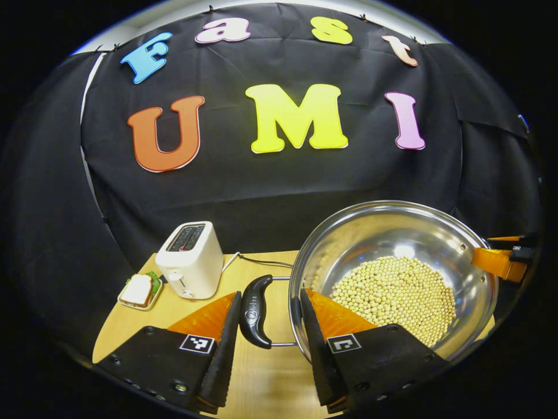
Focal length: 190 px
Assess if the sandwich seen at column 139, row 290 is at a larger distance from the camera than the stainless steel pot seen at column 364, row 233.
yes
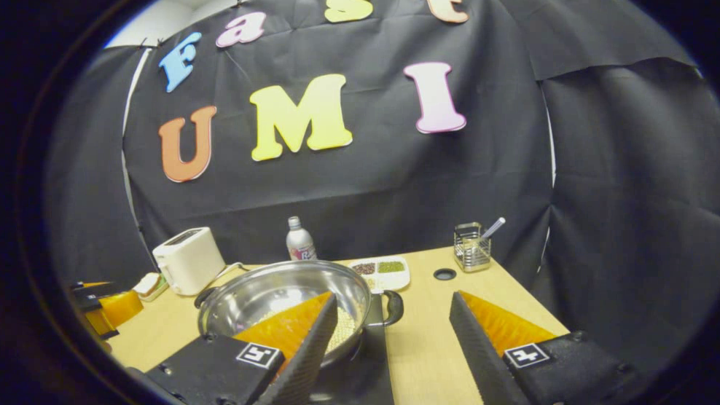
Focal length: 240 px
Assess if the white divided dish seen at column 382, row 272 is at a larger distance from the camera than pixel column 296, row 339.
yes
